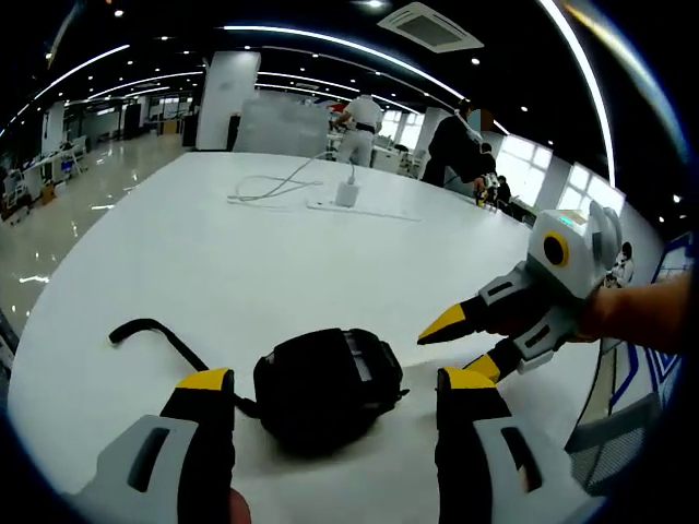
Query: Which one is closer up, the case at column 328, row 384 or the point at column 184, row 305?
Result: The case at column 328, row 384
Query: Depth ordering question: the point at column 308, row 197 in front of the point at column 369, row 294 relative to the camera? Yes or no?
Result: No
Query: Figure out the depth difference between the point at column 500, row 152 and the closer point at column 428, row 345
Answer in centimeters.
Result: 411.6 centimeters
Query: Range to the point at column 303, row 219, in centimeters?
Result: 41.2 centimeters
